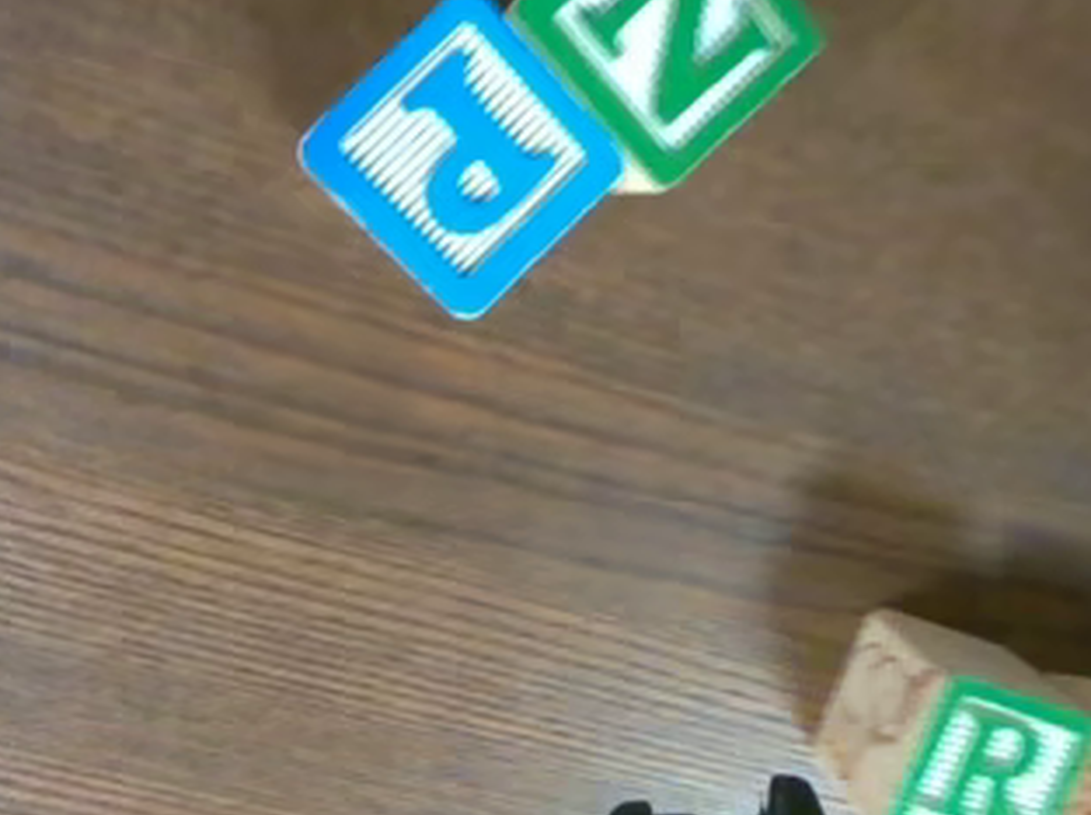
If this image loads line by line from the top down, which of the green cube @ (667, 22) or the blue block @ (458, 151) appears on screen first?
1: the blue block
2: the green cube
Answer: 2
If the blue block @ (458, 151) and the green cube @ (667, 22) exchange spots in this image, where does the blue block @ (458, 151) sit relative to the green cube @ (667, 22), left or right?
1: right
2: left
Answer: 1
